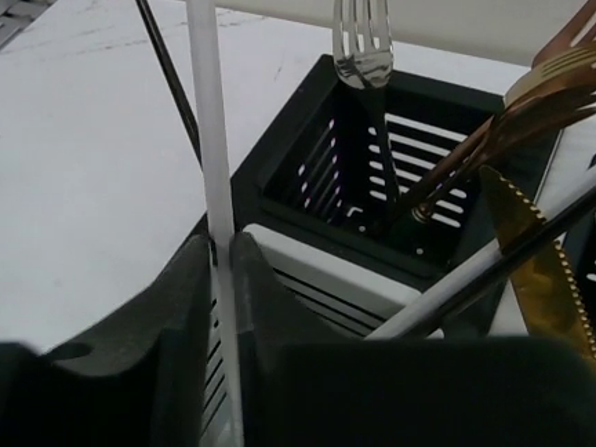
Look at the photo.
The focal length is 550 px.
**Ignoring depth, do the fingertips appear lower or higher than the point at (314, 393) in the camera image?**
The fingertips are higher in the camera image.

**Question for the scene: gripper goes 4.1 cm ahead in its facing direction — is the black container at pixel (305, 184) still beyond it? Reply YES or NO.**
YES

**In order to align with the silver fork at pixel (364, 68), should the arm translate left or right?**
I'm going with right.

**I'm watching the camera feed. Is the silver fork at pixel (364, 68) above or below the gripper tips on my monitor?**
In the camera image, the silver fork at pixel (364, 68) is above the gripper tips.

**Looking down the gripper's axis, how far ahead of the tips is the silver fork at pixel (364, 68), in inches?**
4.2 in ahead.

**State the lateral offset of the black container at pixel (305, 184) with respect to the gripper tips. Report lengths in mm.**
Something like 34 mm right.

